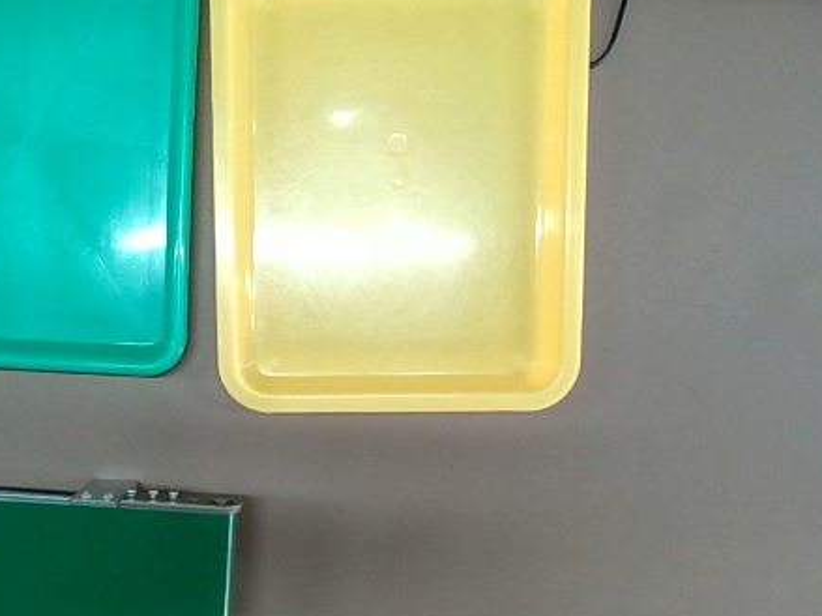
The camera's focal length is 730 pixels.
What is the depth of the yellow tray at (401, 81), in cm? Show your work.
Physical size: about 26.3 cm
Edges: (216, 176), (585, 176)
Apparent size = 585 - 216 = 369 px
Depth = focal length * physical size / apparent size = 730 * 26.3 / 369 = 52.0 cm
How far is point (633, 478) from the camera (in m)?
0.569
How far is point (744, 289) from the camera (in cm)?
55.6
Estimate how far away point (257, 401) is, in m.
0.529
